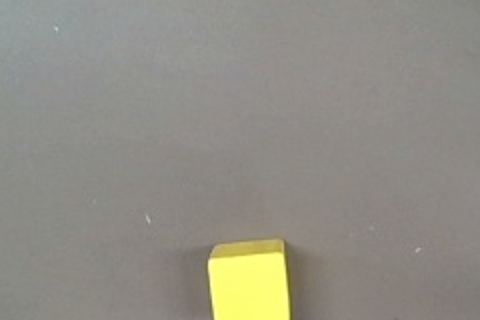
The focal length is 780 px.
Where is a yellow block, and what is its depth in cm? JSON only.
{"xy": [247, 285], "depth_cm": 50.6}
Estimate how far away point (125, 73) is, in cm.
52.9
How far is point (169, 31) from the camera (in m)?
0.523
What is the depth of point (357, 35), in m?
0.521
